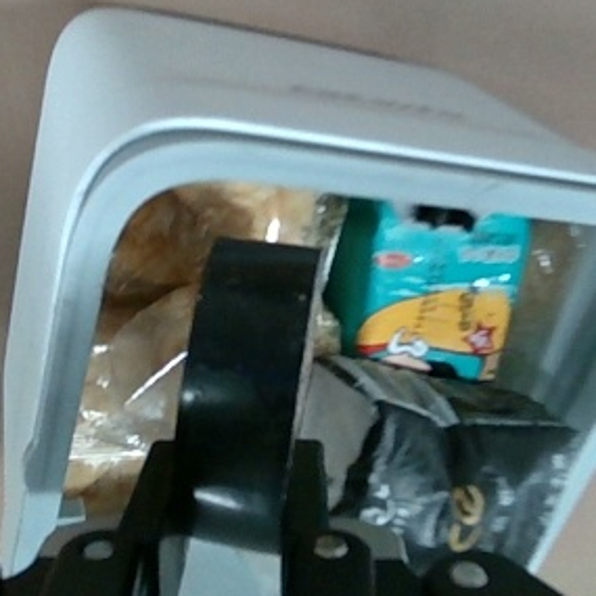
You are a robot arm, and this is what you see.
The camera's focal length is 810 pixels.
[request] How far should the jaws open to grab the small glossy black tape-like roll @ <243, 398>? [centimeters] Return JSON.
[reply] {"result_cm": 1.9}
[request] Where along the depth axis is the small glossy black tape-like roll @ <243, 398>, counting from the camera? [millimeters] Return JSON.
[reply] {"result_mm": 134}
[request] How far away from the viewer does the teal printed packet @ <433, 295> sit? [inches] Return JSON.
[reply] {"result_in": 7.5}
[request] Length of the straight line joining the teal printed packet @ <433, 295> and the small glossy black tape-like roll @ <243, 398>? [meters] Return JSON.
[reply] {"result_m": 0.070}
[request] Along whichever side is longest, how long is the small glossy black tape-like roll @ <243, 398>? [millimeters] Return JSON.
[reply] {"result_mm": 51}
